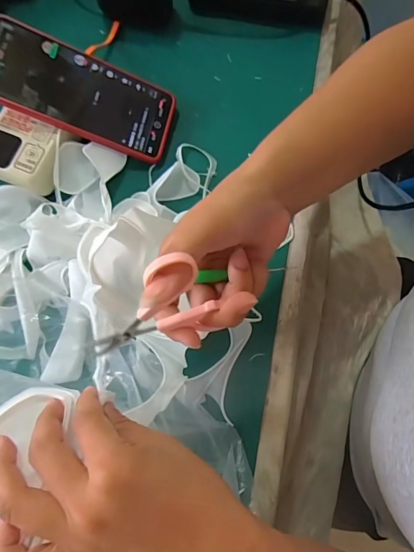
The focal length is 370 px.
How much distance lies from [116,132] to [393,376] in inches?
13.62

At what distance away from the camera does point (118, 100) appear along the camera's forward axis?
0.419m

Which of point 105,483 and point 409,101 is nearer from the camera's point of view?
point 105,483

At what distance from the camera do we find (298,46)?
0.458 metres

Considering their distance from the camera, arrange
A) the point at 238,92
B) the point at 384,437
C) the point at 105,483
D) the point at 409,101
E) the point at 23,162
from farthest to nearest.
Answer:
the point at 238,92 → the point at 23,162 → the point at 409,101 → the point at 384,437 → the point at 105,483

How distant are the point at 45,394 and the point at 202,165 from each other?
271mm

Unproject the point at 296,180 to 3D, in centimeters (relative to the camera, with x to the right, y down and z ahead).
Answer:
(6.5, -6.4, 26.4)

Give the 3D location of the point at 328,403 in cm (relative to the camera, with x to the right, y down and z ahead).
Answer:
(14.2, 14.9, 39.9)

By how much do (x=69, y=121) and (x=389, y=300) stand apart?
0.383 metres

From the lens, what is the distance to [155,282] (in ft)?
0.697

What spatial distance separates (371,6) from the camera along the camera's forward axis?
1.003 m

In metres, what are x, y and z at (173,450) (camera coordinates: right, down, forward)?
(-0.019, 0.104, 0.213)

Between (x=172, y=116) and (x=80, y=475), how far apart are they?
1.174 feet

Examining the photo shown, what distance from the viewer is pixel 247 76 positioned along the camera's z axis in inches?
17.57

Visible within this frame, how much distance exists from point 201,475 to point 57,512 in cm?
7.4

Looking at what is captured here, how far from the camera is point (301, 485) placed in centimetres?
39.1

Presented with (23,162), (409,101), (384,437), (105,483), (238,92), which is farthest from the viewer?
(238,92)

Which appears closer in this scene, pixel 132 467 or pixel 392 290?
pixel 132 467

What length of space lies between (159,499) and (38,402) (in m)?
0.123

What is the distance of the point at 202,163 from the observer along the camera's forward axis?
42.0 centimetres

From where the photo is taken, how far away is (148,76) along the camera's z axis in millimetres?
455

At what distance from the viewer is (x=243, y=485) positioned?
29.5 centimetres

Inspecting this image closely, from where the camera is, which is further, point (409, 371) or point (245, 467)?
point (245, 467)
